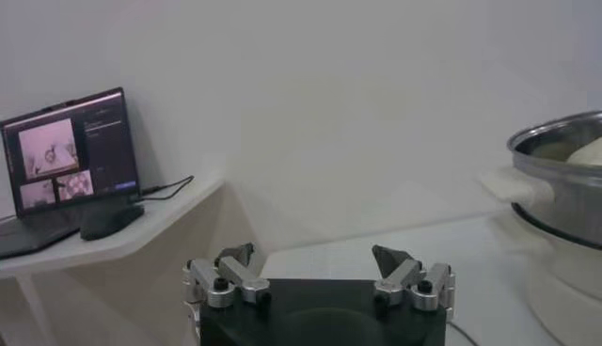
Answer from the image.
When the surface at column 543, row 66 and the surface at column 134, row 24 are compared by distance to the camera, the closer is the surface at column 543, row 66.
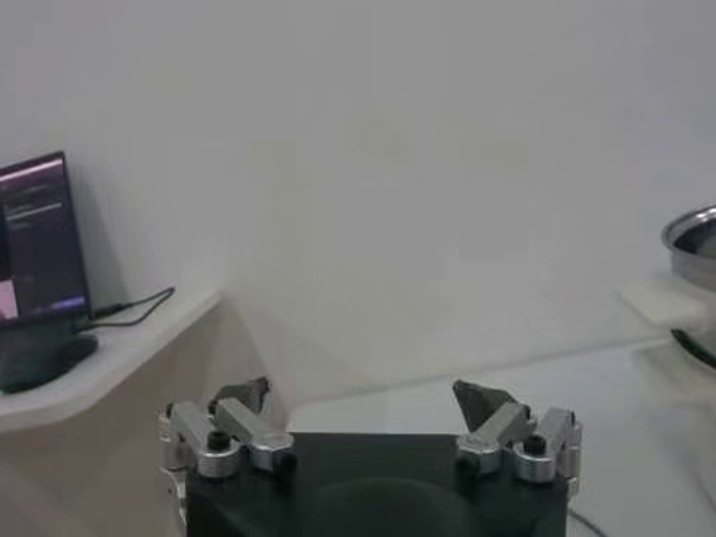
When the surface at column 152, row 277 and the surface at column 591, row 110 are compared by distance to the camera, the closer is the surface at column 591, row 110.
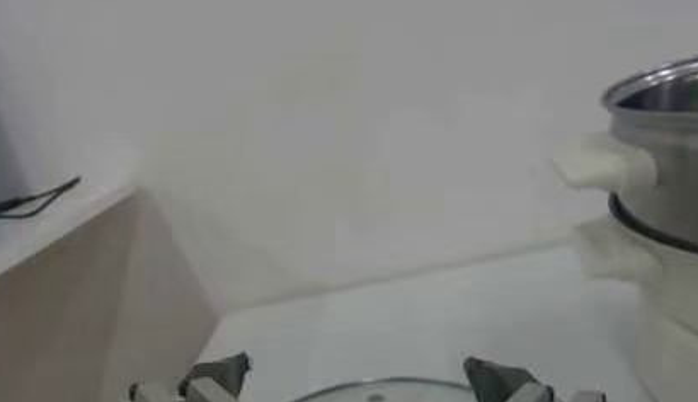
When the surface at column 528, row 309 and the surface at column 140, row 302 are compared by distance to the camera, the closer is the surface at column 528, row 309.
